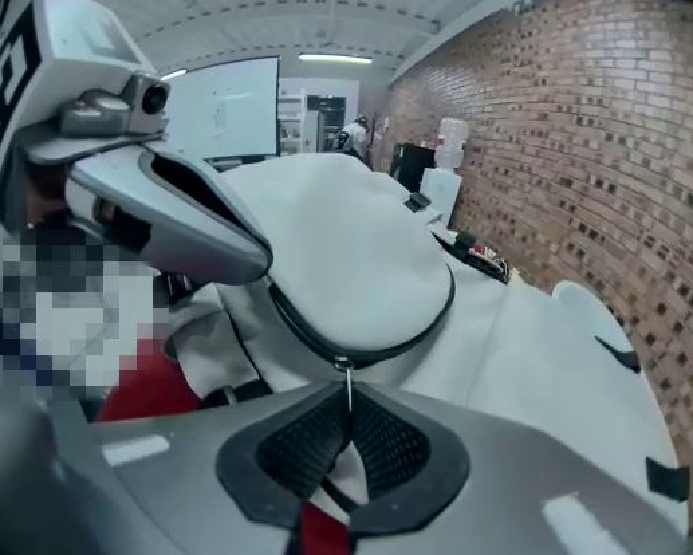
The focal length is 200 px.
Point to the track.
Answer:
[378, 353]

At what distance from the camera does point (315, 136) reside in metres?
4.259

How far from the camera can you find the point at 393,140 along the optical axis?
3.185 meters

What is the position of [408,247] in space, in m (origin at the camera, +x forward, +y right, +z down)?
(0.223, 0.070, -0.035)

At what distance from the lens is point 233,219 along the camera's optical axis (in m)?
0.102

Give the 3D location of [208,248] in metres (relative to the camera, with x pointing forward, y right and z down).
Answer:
(0.080, -0.061, -0.013)

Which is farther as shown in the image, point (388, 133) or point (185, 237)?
point (388, 133)

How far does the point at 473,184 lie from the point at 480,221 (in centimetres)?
33.2

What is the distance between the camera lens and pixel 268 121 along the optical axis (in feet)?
4.594

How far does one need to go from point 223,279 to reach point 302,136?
426.3 cm

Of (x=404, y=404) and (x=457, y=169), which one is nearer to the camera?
(x=404, y=404)

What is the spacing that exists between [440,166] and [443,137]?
9.80 inches

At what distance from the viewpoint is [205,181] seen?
94 millimetres

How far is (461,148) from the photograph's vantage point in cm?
134.4

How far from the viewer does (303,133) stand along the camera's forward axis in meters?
3.331

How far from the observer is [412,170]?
1939mm

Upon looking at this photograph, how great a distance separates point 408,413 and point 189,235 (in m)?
0.114

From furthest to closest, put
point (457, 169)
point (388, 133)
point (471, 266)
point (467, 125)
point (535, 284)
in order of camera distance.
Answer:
1. point (388, 133)
2. point (457, 169)
3. point (467, 125)
4. point (535, 284)
5. point (471, 266)
